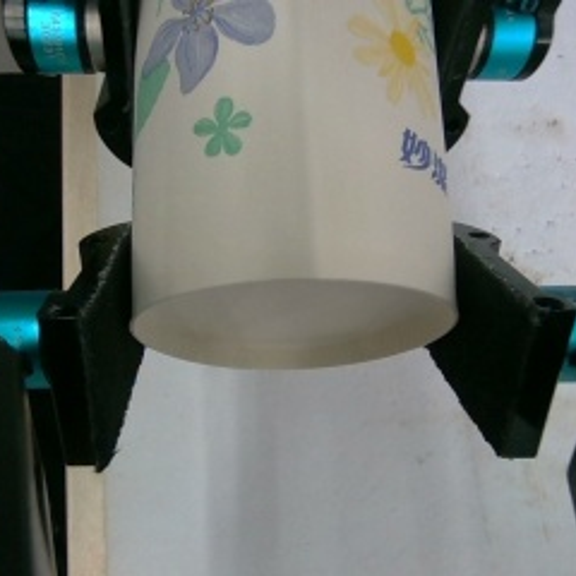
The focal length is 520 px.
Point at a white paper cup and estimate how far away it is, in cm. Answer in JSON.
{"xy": [294, 253], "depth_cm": 6.9}
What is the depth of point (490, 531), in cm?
19.7
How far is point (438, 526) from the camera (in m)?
0.197
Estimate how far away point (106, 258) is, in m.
0.086
